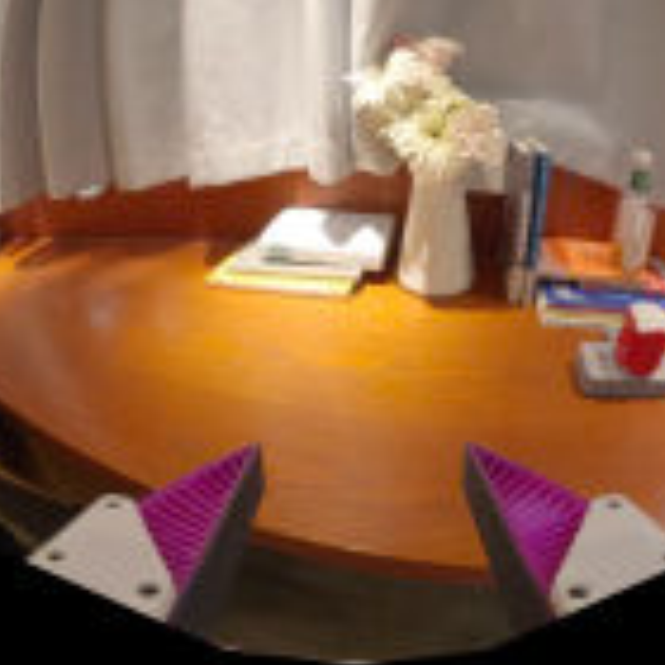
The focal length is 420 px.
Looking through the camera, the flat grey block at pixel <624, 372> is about 39.5 centimeters away.
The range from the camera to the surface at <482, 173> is 62.2 centimeters.
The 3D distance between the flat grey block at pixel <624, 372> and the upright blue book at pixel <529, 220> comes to 25.1 centimeters.
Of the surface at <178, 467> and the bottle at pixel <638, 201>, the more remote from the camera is the bottle at pixel <638, 201>.
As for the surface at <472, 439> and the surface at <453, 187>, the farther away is the surface at <453, 187>.
